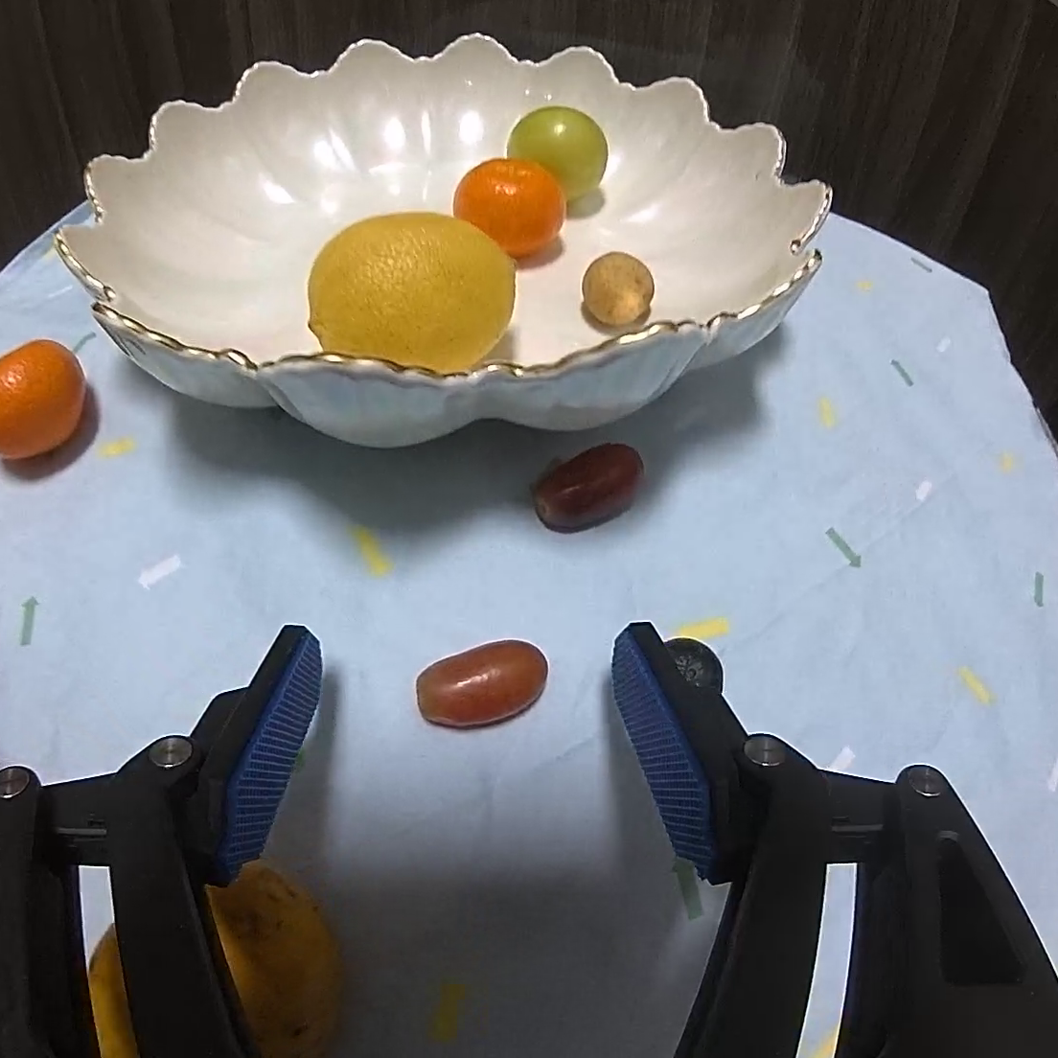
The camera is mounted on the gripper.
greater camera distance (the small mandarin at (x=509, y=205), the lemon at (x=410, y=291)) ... The small mandarin.
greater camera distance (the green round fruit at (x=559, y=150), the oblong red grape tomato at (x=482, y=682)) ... The green round fruit.
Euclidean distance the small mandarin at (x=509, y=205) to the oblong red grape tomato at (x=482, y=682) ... 17.1 centimeters.
